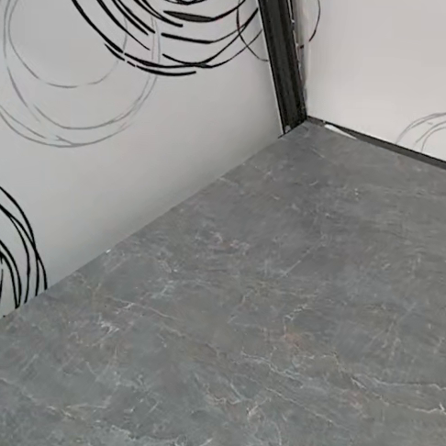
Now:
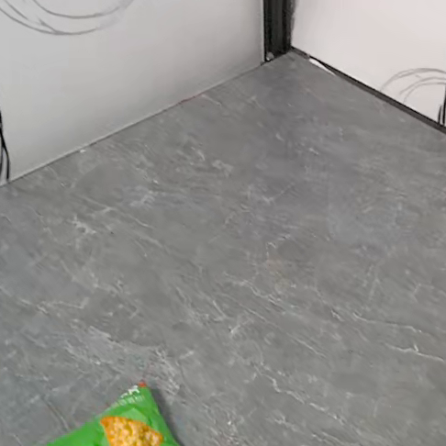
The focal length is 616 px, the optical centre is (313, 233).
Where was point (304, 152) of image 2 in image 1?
[319, 218]
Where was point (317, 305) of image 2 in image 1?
[336, 374]
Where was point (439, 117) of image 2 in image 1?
out of view
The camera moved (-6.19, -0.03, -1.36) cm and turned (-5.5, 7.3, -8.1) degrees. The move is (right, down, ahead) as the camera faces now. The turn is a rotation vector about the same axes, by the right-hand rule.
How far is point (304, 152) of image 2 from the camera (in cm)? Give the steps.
Match in image 1: (319, 218)
Lens distortion: small, but non-square pixels can throw off triangulation
Estimated depth: about 68.2 cm
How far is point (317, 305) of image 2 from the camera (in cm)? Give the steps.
Match in image 1: (336, 374)
Lens distortion: small, but non-square pixels can throw off triangulation
Estimated depth: about 52.7 cm
